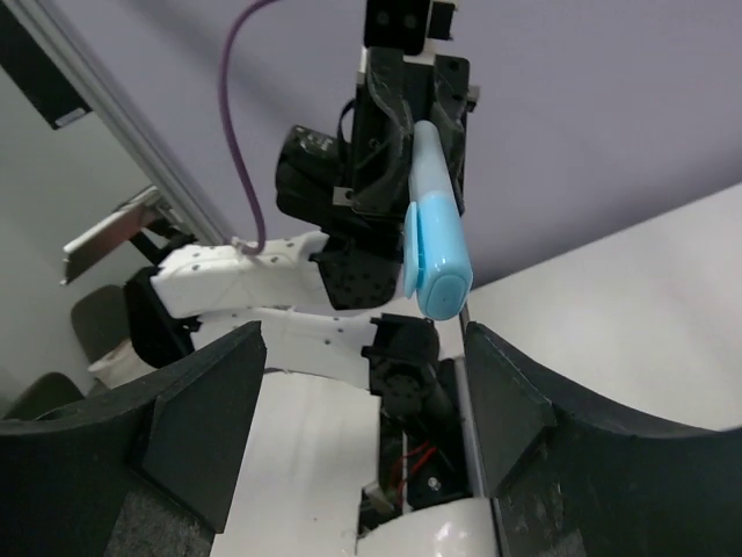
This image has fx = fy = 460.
Input: What is the distance that the fingertips are from the blue marker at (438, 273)? Roughly is fine.
Output: Right now, the blue marker is 3 centimeters from the gripper tips.
